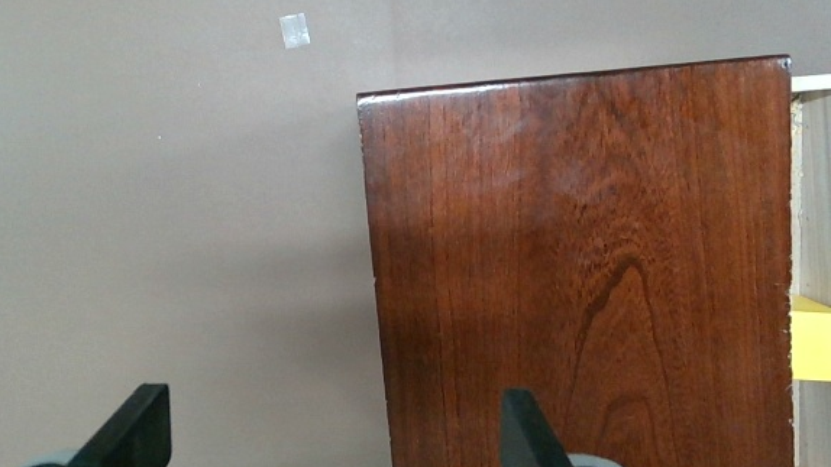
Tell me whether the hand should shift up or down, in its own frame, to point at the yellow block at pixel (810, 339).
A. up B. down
B
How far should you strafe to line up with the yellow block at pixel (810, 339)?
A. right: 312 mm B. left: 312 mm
A
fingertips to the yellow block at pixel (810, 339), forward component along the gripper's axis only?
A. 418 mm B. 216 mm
B
